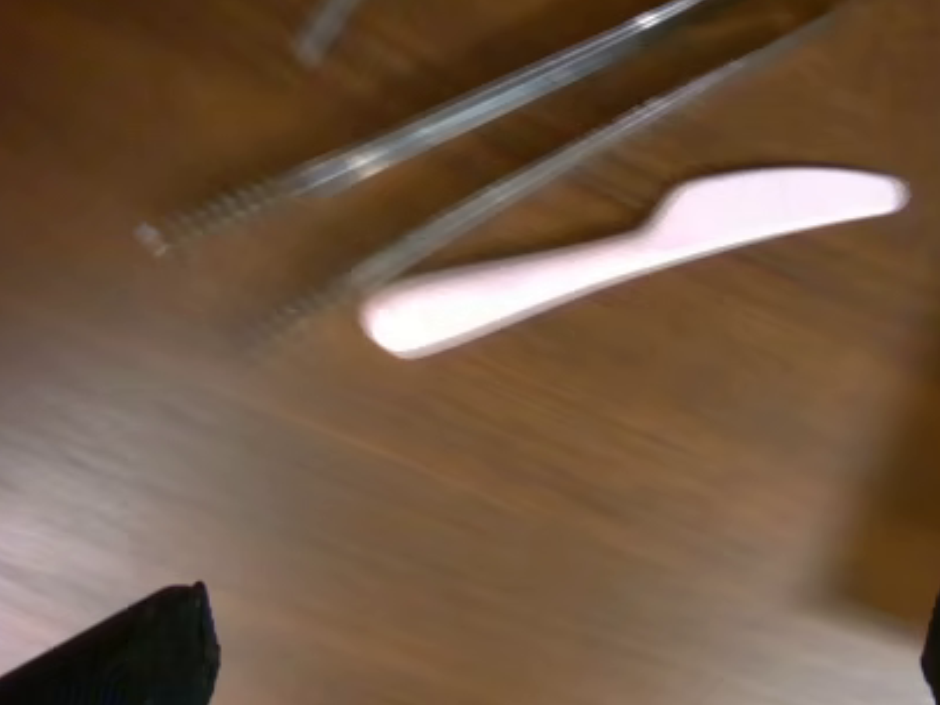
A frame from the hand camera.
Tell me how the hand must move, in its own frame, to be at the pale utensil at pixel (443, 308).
4.4 centimeters left, then 2.3 centimeters down, then 16.1 centimeters forward
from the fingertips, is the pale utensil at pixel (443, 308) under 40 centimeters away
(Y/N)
Y
